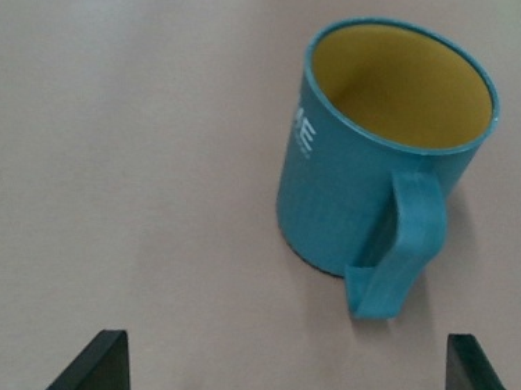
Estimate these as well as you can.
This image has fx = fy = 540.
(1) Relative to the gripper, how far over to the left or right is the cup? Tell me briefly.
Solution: 0.029 m to the right or so.
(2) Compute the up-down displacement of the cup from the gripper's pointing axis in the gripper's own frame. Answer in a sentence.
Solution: Shift 0.055 m up to line up.
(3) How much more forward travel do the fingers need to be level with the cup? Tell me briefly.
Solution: 0.033 m or so.
